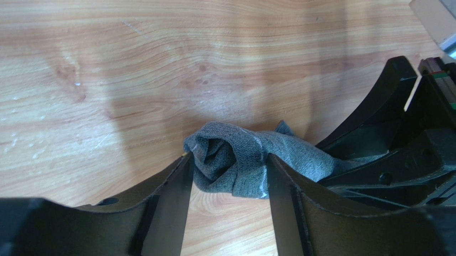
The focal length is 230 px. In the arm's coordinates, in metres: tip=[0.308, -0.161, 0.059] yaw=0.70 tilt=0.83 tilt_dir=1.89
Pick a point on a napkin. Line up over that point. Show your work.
Napkin: at (235, 160)
Spot straight below the gripper: (225, 156)
Offset right in the picture ≈ 0.007 m
Offset up in the picture ≈ -0.003 m
Picture right, in the arm's axes = (cos(yaw), sin(yaw)) = (cos(0.70), sin(0.70)) = (0.765, 0.644)
Picture up, in the arm's axes = (-sin(yaw), cos(yaw)) = (-0.644, 0.765)
Move = offset right · picture right + offset up · picture up = 0.007 · (0.765, 0.644) + (-0.003) · (-0.644, 0.765) = (0.007, 0.002) m
Goal = tip + move = (0.308, -0.161) + (0.007, 0.002) = (0.315, -0.159) m
Length of the move = √(0.007² + 0.002²) = 0.007 m
Lined up to begin with (within 0.02 m)? 0.007 < 0.02, so yes
